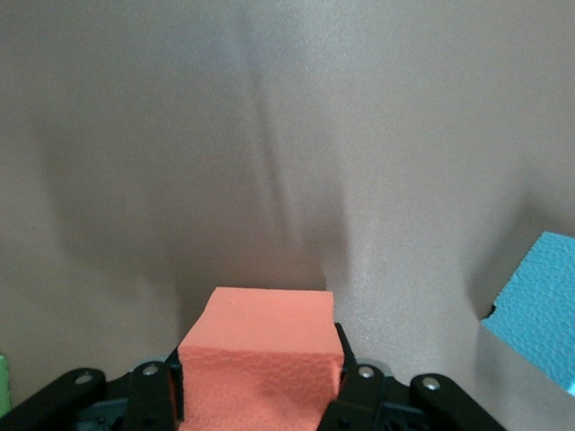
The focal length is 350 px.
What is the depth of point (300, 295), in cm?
16.3
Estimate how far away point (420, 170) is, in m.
0.175
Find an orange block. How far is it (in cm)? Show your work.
Location: (262, 354)
Edges: (180, 359), (342, 359)
Span in the image = 342 - 180 = 162 px
Actual span ≈ 5.6 cm
Distance = focal length · actual span / span in the image = 350 · 5.6 / 162 = 12.1 cm
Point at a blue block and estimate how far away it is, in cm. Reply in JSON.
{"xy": [532, 319], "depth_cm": 16.0}
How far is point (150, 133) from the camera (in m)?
0.171
